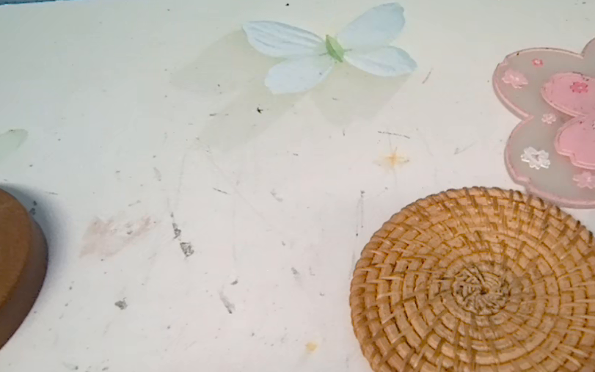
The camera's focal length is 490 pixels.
Input: I'd like the distance from the camera to the point at 94,172. I need it in cm. A rough figure will do.
Output: That's 28 centimetres.
Input: Which has the larger distance to the camera, the point at 172,50 or the point at 67,340?
Output: The point at 172,50 lies farther out.
Input: Who's closer to the camera, the point at 48,34 or the point at 354,319?
Output: The point at 354,319 sits closer.
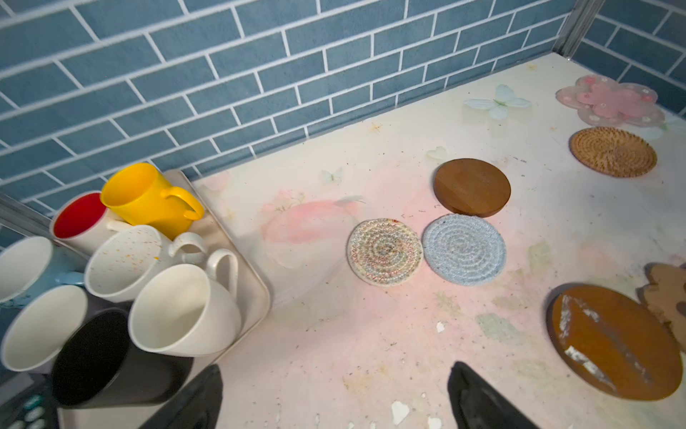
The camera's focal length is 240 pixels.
Input: I'd like the distance from the camera to the point at 557,170. I need it in cm. A rough figure will do.
Output: That's 39 centimetres.
Input: Which has the larger distance to the camera, the point at 303,412 or the point at 570,245?
Output: The point at 570,245 lies farther out.
Input: Who's closer to the camera, the point at 226,341 or the point at 144,53?
Output: The point at 226,341 sits closer.
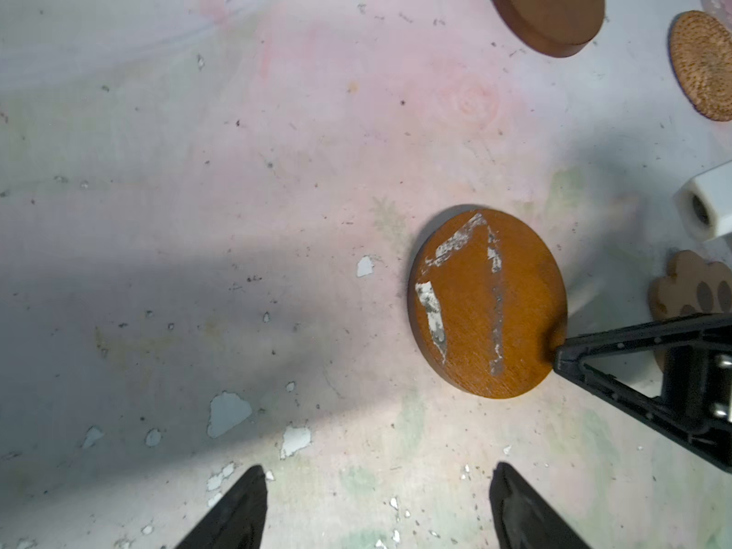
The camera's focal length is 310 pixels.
Input: I'd like the distance from the camera to the point at 419,45. I need it in cm. A rough figure will do.
Output: That's 21 centimetres.
Input: Which has the larger distance to the camera, the point at 534,303 or the point at 18,250?
Output: The point at 534,303 lies farther out.
Input: Who's closer to the camera, the point at 558,457 or the point at 563,128?
Output: The point at 558,457 sits closer.
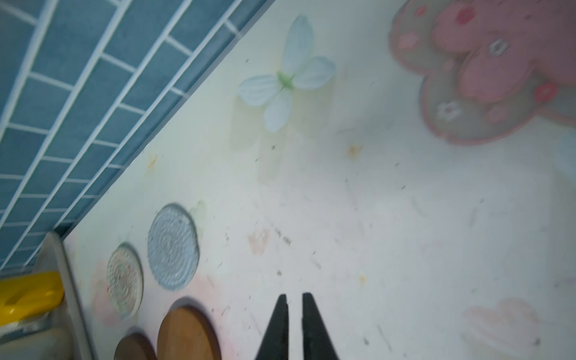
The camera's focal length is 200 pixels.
Input: I'd like the distance from the camera to the point at 61,130. I need it in cm. A rough figure will do.
Output: That's 29 centimetres.
Input: Which has the larger distance to the camera, the point at 471,178 or the point at 109,347?
Output: The point at 109,347 lies farther out.
Input: Who's closer to the camera, the point at 54,127 or the point at 362,57?
Output: The point at 362,57 sits closer.
